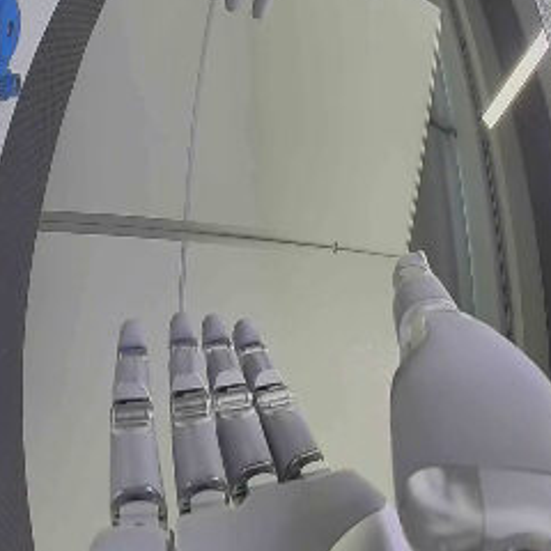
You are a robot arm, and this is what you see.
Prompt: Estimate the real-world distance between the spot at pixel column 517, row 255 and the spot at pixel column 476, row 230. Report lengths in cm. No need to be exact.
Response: I get 37 cm.

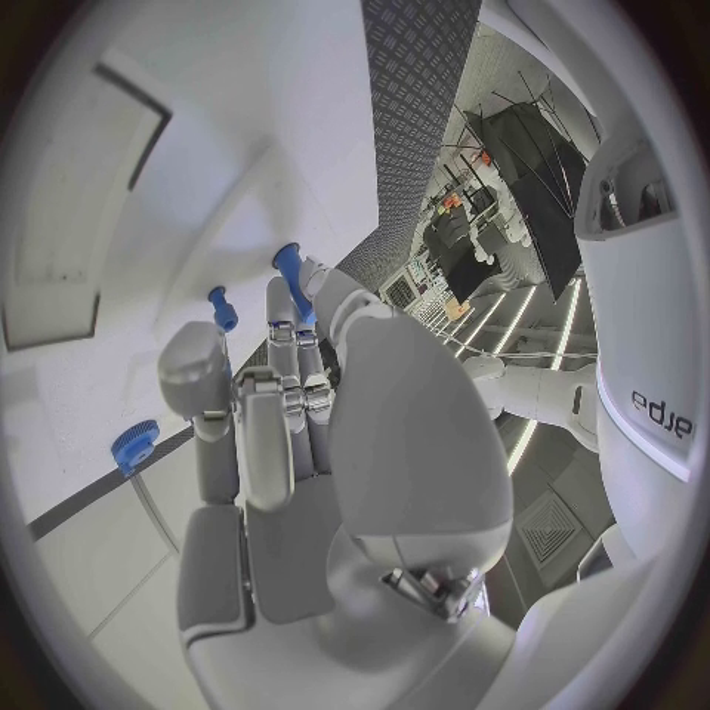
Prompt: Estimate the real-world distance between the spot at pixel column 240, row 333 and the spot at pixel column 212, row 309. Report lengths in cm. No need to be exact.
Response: I get 6 cm.

